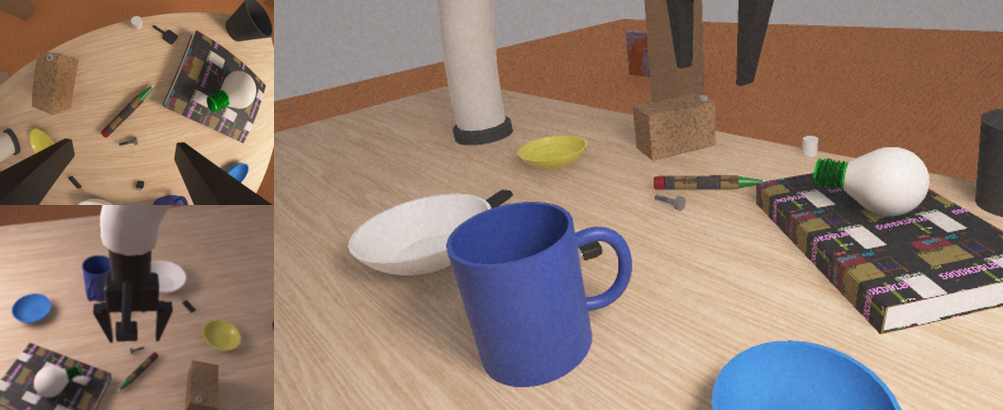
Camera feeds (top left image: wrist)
- I'm trying to tell which is farther from the camera, the cap at x=137, y=22 or the bulb at x=233, y=92. Return JSON.
- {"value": "cap"}
- Given 9 centimeters, is the box at x=54, y=82 nearer the camera than that? Return JSON.
- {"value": false}
- Camera-to-nut at x=48, y=57 range? (Unit: centimeters) Return JSON.
- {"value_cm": 14.4}
- farther from camera: the book at x=207, y=81 than the bolt at x=130, y=142? Return JSON.
- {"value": false}
- How much is the distance from the key at x=167, y=35 to the book at x=207, y=81? (Unit: centimeters) Return JSON.
- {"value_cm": 10.2}
- Which one's nearer, the spot at x=152, y=5 or the key at x=167, y=35? Return JSON.
- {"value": "key at x=167, y=35"}
- Report the depth value at the spot at x=110, y=32. (Unit: centimeters) Return JSON.
- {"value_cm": 19.4}
- how far apart the bolt at x=130, y=142 and the nut at x=48, y=57
(Unit: centimeters) Return JSON.
- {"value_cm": 19.3}
